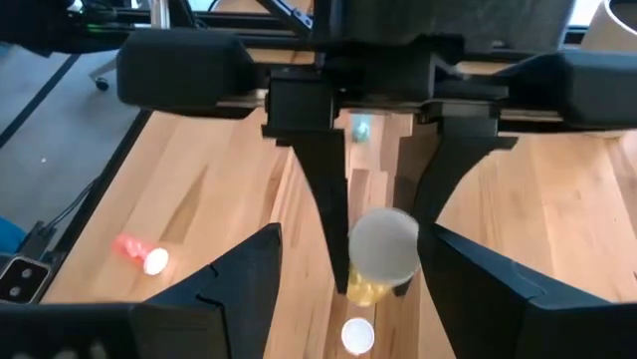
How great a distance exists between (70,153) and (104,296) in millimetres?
1584

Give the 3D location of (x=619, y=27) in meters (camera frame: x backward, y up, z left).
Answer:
(-0.316, 0.151, -0.290)

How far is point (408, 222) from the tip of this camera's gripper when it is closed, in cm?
2.6

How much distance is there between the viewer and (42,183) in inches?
57.62

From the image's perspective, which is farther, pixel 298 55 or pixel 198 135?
pixel 298 55

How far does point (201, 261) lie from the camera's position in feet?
1.176

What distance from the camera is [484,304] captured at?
0.071 m

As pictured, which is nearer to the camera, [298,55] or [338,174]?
[338,174]

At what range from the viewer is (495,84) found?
12.6 centimetres

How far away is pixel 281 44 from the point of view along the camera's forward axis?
53.8 centimetres

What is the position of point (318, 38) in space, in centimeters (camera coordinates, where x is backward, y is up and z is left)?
(-10.1, 4.5, 0.2)

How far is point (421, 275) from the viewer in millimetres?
337

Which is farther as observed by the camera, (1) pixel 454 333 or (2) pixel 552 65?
(2) pixel 552 65

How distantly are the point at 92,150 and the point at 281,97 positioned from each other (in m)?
1.826

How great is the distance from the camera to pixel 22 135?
1629 millimetres

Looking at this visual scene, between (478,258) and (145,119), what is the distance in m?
0.518

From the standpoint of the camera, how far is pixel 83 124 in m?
1.641

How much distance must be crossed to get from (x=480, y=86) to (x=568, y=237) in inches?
12.51

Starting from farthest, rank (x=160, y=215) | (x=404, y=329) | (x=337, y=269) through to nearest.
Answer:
(x=160, y=215) > (x=404, y=329) > (x=337, y=269)

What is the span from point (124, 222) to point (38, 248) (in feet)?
0.274

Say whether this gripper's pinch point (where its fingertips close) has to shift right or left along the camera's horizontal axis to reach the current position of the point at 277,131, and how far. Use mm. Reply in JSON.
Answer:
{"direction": "left", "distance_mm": 27}

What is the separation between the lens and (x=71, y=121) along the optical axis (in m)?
1.660

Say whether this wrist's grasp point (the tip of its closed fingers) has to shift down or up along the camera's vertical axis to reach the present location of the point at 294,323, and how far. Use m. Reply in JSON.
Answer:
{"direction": "down", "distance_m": 0.124}

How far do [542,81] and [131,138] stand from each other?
0.499m

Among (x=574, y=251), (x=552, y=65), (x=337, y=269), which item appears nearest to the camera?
(x=552, y=65)

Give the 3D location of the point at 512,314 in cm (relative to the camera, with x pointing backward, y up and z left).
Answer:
(-6.2, -2.6, -3.6)

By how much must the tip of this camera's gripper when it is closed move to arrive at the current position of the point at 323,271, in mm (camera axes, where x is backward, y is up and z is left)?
(-236, -79, 12)
